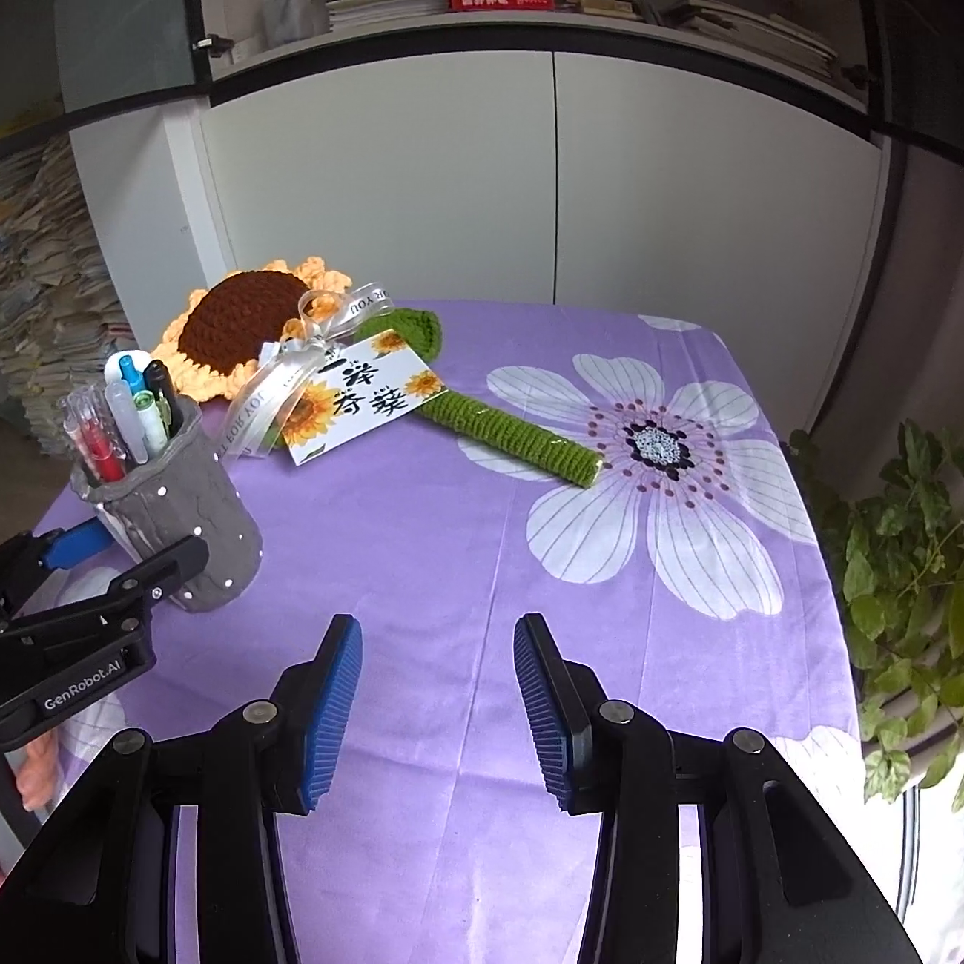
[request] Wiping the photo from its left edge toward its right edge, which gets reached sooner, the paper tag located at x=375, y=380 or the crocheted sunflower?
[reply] the crocheted sunflower
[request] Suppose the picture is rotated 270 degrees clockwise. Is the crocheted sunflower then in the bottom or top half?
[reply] bottom
